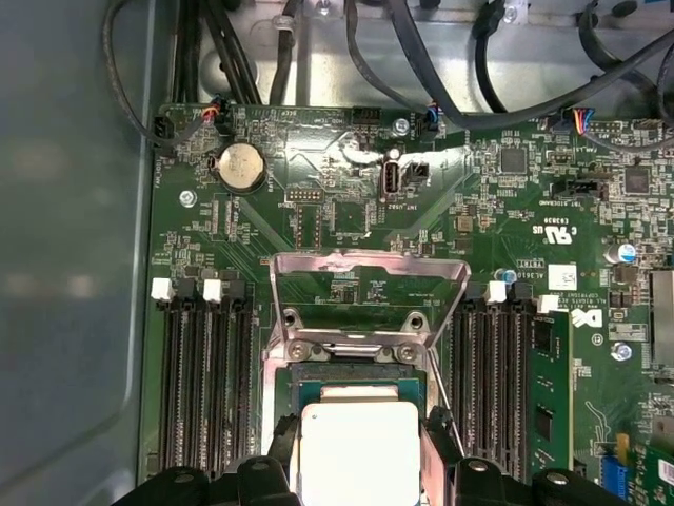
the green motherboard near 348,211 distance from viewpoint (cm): 18.7
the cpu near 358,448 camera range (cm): 14.7
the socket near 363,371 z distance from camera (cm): 16.1
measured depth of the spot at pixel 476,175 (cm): 19.0
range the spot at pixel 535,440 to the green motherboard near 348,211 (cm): 12.5
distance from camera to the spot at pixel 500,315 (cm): 18.0
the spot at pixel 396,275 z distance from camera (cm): 18.8
